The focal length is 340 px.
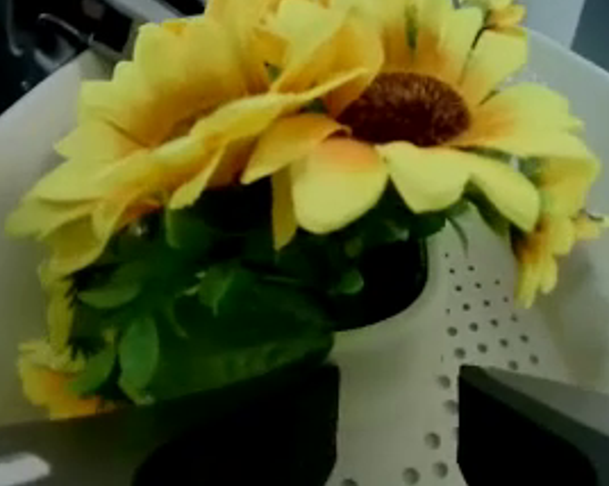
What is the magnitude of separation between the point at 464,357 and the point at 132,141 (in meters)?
0.176

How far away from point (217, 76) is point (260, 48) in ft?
0.050

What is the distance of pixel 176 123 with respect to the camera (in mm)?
97

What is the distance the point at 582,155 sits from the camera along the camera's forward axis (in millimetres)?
57

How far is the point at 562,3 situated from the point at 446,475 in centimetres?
86.9

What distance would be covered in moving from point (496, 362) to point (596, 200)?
9.9 centimetres

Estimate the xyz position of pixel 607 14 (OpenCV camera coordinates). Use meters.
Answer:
(0.354, -0.279, 0.252)

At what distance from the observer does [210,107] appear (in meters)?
0.096

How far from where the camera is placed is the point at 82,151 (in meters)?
0.116

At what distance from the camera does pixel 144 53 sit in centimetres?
10.6

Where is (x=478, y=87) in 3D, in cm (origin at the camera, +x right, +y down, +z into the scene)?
(4.3, -4.0, 7.4)

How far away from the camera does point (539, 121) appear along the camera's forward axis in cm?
6.8

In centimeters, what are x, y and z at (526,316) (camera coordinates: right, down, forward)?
(12.7, 4.7, 17.3)

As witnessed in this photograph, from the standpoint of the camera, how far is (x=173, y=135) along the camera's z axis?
3.80 inches

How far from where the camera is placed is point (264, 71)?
97 mm

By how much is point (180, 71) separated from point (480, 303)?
0.188 meters

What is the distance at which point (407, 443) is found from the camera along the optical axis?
146 millimetres

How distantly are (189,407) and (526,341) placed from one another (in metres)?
0.176
